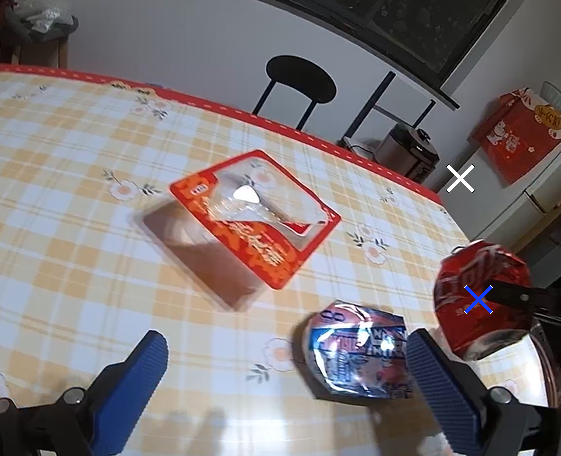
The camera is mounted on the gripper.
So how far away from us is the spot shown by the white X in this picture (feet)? 5.5 feet
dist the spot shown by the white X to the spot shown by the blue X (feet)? 5.9 feet
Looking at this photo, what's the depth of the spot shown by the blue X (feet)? 0.7 feet
